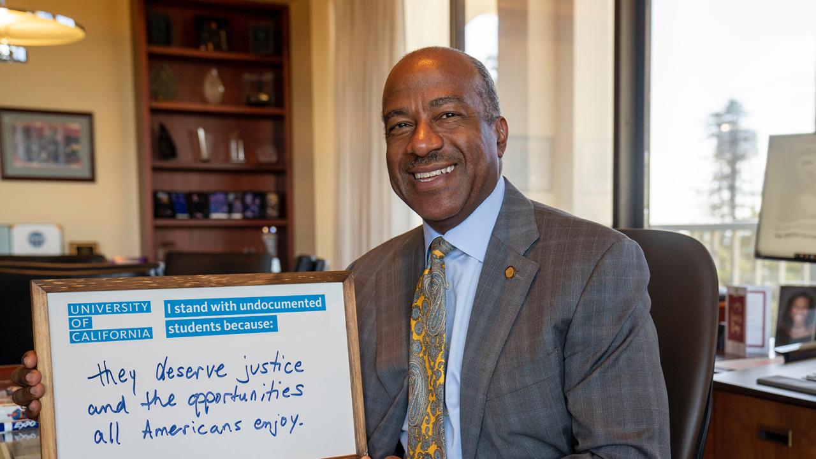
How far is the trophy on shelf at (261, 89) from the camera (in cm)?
496.1
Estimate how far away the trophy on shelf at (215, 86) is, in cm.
487.5
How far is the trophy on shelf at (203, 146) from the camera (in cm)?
485.5
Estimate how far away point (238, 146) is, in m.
4.957
